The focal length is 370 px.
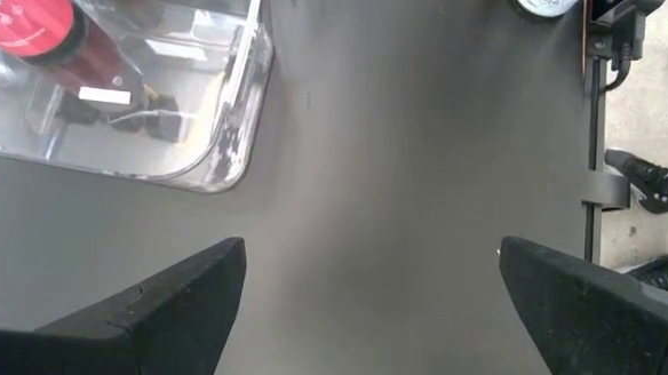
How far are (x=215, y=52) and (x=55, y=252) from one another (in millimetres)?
197

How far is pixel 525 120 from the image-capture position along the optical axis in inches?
11.98

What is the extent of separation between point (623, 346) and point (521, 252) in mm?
33

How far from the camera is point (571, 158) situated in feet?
0.98

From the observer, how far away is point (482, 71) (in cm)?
31.0

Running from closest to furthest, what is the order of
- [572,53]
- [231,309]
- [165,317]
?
[165,317], [231,309], [572,53]

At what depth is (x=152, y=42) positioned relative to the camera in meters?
0.30

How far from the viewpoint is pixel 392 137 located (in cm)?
29.9

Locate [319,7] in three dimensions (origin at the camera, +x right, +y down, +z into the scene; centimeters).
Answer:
(-1.2, -15.3, 31.5)

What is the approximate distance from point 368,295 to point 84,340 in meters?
0.25

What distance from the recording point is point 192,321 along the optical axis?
7.5 centimetres

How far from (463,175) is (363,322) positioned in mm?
140

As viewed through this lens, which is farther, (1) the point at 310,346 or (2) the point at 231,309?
(1) the point at 310,346

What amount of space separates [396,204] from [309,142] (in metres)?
0.09

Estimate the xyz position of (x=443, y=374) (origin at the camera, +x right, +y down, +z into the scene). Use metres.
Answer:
(0.082, 0.141, 0.274)

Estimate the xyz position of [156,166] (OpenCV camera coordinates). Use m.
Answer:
(-0.139, -0.016, 0.290)

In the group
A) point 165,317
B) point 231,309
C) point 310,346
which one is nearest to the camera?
point 165,317

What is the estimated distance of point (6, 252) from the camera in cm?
27.8

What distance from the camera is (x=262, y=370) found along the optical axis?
10.65 inches

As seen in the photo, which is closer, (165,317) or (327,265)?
(165,317)

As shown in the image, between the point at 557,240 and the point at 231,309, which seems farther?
the point at 557,240

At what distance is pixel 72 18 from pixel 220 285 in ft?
1.05

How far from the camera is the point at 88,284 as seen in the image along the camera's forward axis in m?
0.28
